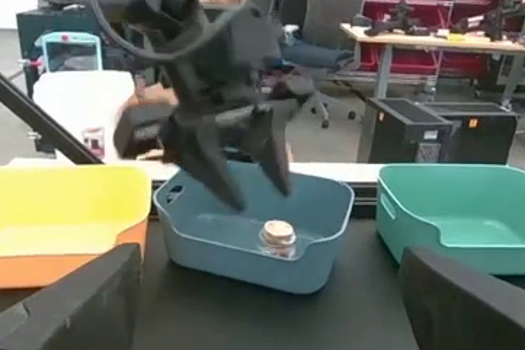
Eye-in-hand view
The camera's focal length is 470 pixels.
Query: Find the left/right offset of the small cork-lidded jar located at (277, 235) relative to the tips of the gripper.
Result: Right by 4.1 centimetres
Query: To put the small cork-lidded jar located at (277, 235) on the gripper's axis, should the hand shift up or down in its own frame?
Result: Down
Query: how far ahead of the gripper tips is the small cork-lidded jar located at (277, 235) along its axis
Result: Around 36.5 centimetres
